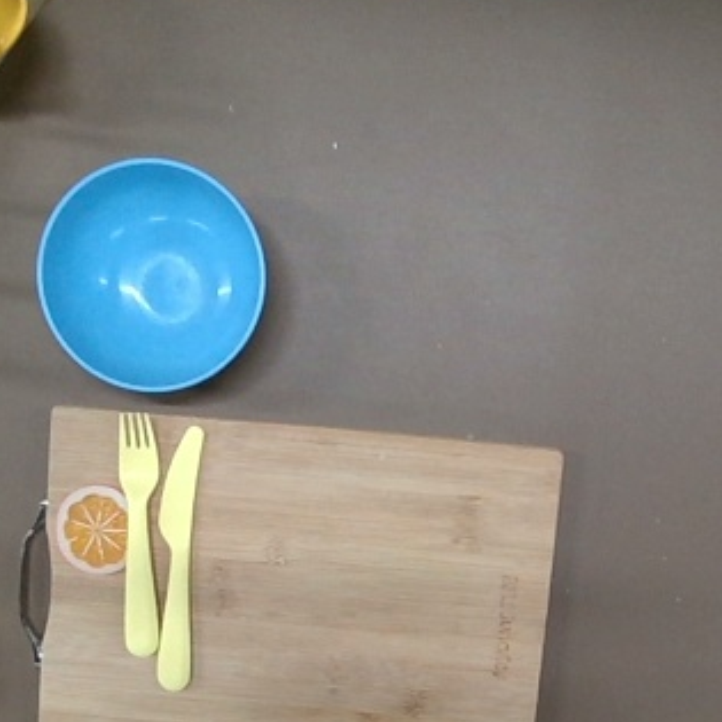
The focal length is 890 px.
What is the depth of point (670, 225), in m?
0.562
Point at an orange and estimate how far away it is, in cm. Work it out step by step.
Pixel: (95, 512)
Edge pixels: (91, 487), (91, 571)
Apparent size = 571 - 487 = 84 px
Actual size ≈ 5.5 cm
Distance from the camera = focal length × actual size / apparent size = 890 × 5.5 / 84 = 58.3 cm
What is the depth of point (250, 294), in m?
0.535
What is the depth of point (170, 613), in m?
0.574
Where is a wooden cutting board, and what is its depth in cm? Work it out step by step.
Pixel: (370, 564)
Edge pixels: (52, 582), (543, 627)
Apparent size = √((543 - 52)² + (627 - 582)²) = 493 px
Actual size ≈ 32.0 cm
Distance from the camera = focal length × actual size / apparent size = 890 × 32.0 / 493 = 57.8 cm
